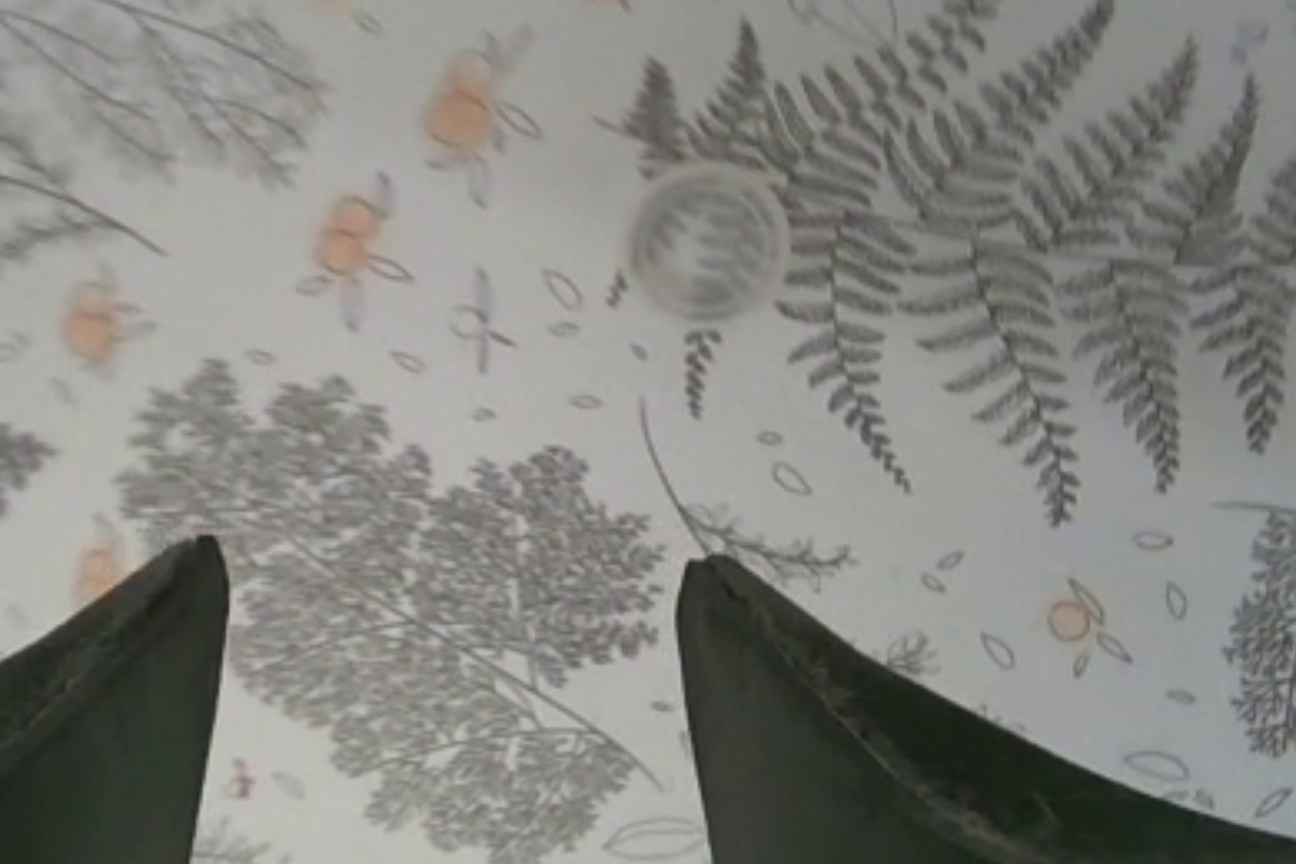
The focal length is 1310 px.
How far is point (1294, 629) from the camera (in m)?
0.242
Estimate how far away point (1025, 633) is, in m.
0.253
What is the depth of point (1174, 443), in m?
0.245
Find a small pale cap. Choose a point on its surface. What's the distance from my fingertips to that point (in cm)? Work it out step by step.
Where the fingertips would meet: at (446, 575), depth ≈ 14.9 cm
Small pale cap: at (706, 240), depth ≈ 26.1 cm
Ahead = object depth − fingertip depth = 26.1 − 14.9 = 11.2 cm
Right of the fingertips ≈ 5.1 cm
Down from the fingertips ≈ -5.2 cm
Distance = √(ahead² + right² + down²) = √(11.2² + 5.1² + (-5.2)²) = 13.4 cm
